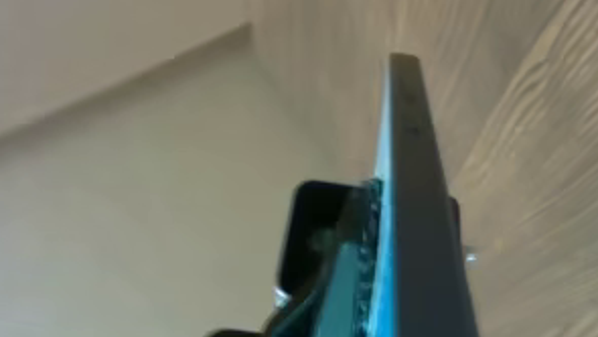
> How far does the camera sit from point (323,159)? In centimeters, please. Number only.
93.7
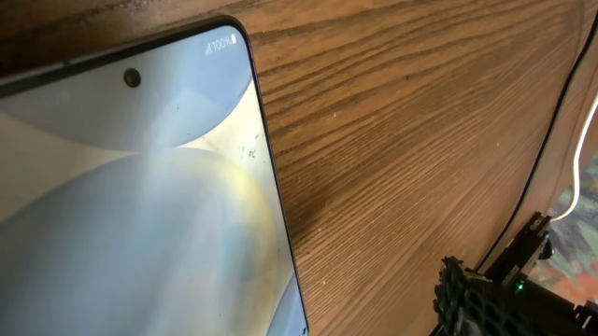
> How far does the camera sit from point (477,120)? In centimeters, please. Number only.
20.9
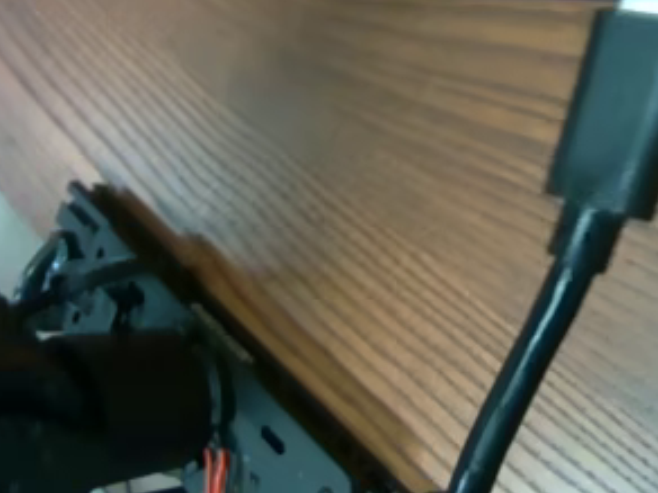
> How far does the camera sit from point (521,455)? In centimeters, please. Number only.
26.6
